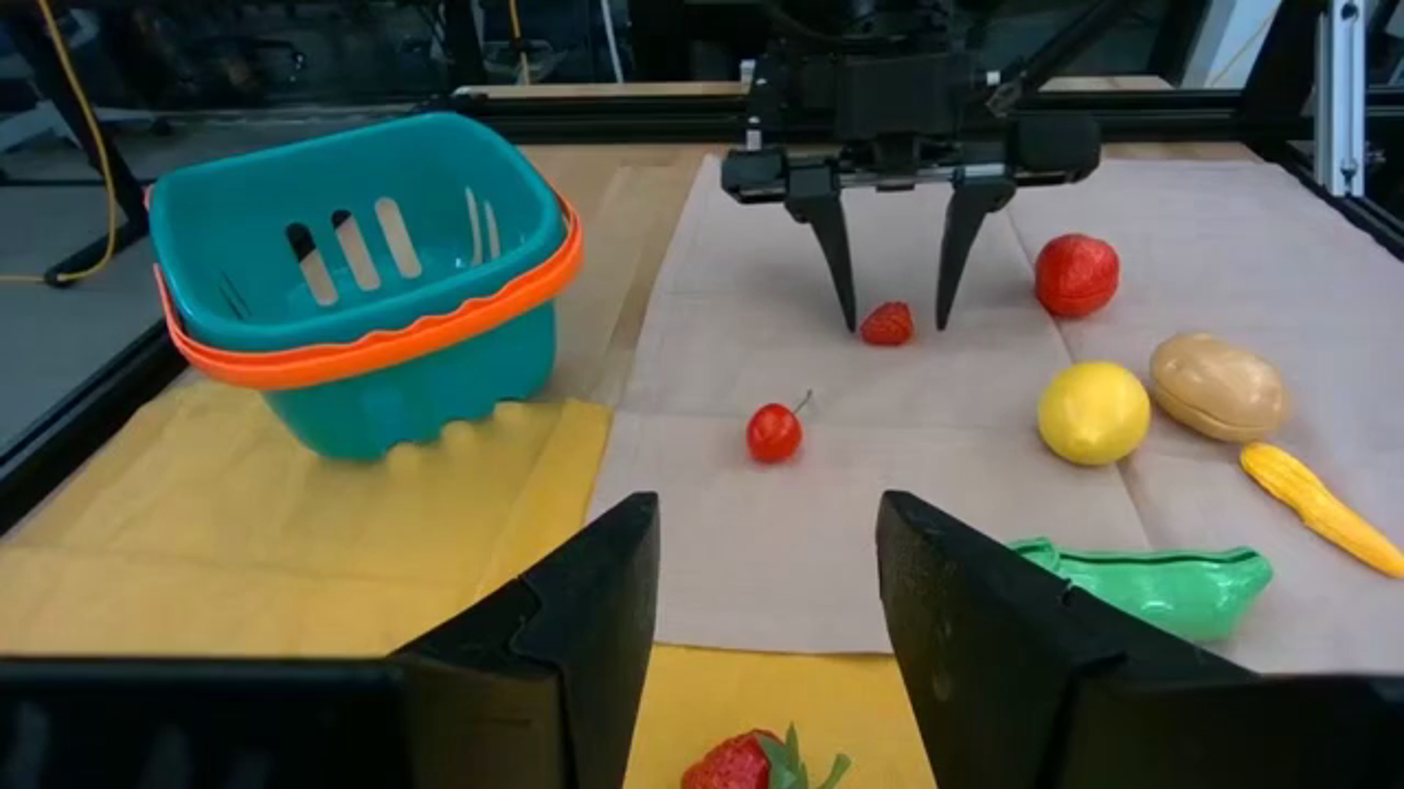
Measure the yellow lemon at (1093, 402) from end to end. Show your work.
True size ~ 4.2 cm
Edge pixels: (1093, 362), (1093, 463)
Size in the image = 463 - 362 = 101 px
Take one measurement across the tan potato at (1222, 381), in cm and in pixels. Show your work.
True size ~ 4.1 cm
Edge pixels: (1198, 431), (1240, 347)
Size in the image = sqrt((1240 - 1198)**2 + (431 - 347)**2) = 94 px
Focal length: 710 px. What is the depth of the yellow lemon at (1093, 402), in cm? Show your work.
Distance from the camera = focal length * true size / size in the image = 710 * 4.2 / 101 = 29.5 cm
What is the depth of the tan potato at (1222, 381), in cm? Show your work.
Distance from the camera = focal length * true size / size in the image = 710 * 4.1 / 94 = 31.0 cm
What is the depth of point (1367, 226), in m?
0.463
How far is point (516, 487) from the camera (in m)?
0.313
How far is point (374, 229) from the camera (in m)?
0.447
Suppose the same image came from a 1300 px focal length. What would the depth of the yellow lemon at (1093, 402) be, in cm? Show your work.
Distance from the camera = focal length * true size / size in the image = 1300 * 4.2 / 101 = 54.1 cm
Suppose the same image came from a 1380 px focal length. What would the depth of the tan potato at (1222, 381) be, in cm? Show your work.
Distance from the camera = focal length * true size / size in the image = 1380 * 4.1 / 94 = 60.2 cm
